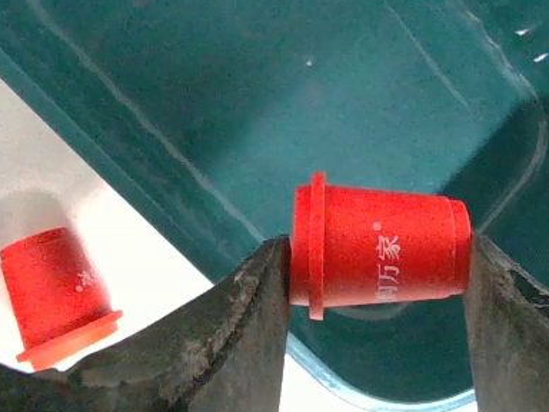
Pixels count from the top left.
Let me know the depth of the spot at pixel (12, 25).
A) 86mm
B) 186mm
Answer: B
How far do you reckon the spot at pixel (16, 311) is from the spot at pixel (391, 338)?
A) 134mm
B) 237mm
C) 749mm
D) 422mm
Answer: A
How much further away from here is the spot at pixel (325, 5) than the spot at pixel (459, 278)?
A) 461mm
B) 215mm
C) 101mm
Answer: C
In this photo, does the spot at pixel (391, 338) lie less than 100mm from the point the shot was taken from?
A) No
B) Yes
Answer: A
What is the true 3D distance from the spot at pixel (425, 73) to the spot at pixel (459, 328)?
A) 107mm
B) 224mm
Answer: A
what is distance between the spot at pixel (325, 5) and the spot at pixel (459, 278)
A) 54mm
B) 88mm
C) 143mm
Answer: C
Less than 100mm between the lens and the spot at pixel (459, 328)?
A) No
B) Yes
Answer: A
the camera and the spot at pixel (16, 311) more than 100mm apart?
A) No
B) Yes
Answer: B
